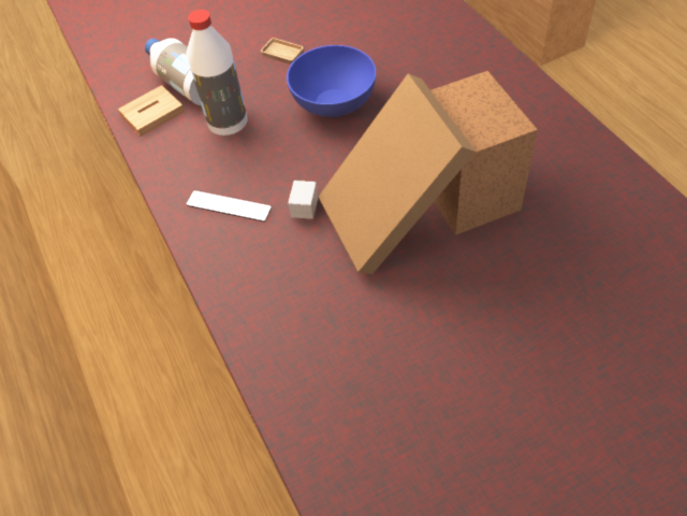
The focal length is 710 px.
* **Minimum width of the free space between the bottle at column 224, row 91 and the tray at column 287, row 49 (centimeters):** 13
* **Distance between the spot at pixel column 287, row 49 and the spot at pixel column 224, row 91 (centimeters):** 23
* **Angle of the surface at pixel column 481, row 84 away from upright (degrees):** 90
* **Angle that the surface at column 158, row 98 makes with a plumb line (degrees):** 86
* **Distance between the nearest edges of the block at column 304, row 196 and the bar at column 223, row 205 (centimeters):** 3
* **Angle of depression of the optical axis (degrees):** 54
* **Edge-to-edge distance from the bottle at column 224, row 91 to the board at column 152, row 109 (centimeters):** 5
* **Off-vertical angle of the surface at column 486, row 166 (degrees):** 0
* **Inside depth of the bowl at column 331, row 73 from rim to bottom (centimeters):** 6
